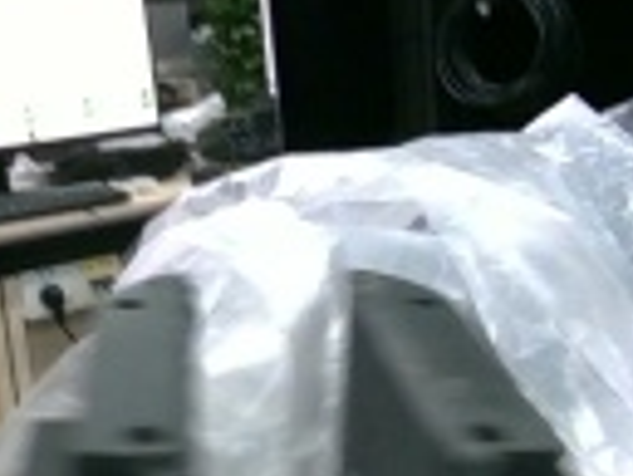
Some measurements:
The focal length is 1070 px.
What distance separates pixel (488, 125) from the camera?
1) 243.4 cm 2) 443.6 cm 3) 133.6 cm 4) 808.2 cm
3
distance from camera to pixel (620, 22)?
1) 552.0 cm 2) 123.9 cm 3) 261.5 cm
2
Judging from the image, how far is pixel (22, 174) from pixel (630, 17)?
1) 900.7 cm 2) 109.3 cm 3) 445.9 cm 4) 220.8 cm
2
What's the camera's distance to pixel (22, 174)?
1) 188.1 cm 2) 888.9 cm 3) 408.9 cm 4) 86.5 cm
1
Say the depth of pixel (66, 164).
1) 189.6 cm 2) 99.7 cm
1
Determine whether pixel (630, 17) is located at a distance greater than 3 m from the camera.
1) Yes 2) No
2
